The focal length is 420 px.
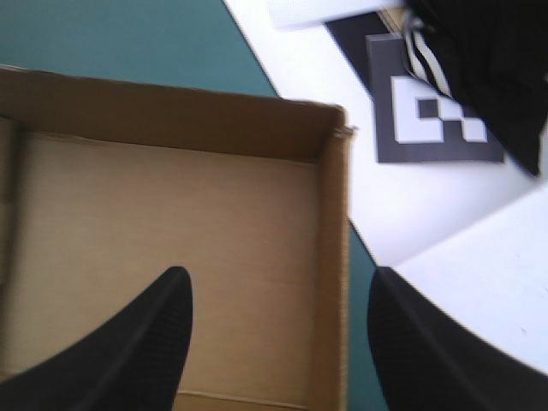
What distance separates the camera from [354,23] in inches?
15.79

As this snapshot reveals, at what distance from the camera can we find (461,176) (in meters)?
0.379

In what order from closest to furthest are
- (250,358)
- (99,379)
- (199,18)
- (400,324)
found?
1. (99,379)
2. (400,324)
3. (250,358)
4. (199,18)

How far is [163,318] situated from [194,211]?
23.2 cm

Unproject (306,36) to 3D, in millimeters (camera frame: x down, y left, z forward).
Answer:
(-139, -31, 395)

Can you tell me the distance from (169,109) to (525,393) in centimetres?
22.8

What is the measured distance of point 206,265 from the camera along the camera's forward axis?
31.7 cm

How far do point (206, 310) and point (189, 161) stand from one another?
114 millimetres

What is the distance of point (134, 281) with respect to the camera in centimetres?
31.5

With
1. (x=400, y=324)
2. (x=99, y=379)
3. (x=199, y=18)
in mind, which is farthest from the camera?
(x=199, y=18)

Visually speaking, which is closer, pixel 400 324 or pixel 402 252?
pixel 400 324

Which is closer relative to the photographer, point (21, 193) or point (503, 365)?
point (503, 365)

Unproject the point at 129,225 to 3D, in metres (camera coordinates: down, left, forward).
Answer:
(0.030, 0.108, 0.321)

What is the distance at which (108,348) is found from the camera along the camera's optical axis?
78 millimetres

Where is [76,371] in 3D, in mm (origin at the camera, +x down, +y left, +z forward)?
(30, 32, 70)

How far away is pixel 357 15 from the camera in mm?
404

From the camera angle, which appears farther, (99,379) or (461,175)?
(461,175)

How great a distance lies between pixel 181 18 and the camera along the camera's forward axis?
1.238 ft

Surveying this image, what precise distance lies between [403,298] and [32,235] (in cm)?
30.5

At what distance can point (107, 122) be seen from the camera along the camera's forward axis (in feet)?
0.956

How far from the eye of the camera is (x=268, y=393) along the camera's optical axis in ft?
0.990

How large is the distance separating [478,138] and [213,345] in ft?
0.949

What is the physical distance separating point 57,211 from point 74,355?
0.913 feet
